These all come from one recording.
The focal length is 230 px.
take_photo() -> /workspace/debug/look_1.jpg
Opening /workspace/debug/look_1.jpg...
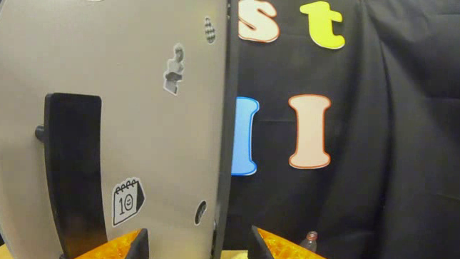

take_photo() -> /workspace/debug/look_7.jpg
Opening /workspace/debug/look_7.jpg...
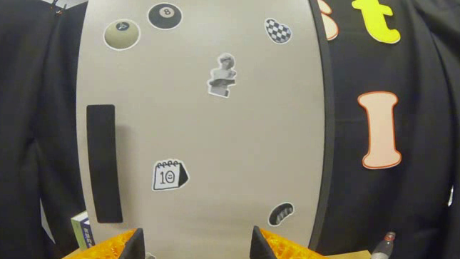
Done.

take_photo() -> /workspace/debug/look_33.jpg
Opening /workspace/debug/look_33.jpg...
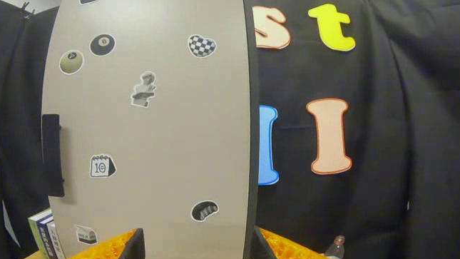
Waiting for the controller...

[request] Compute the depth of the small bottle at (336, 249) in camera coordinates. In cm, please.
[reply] 54.4 centimeters.
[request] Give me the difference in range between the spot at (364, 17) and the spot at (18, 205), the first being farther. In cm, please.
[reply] 18.3 centimeters.
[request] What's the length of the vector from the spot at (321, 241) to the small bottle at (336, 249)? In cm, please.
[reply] 28.9 centimeters.
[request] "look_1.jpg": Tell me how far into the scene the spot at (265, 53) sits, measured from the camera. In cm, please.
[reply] 85.3 centimeters.
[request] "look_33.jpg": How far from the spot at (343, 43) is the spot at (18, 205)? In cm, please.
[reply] 162.8 centimeters.
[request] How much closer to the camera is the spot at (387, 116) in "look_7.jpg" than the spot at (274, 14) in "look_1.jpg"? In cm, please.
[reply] 13.6 centimeters.
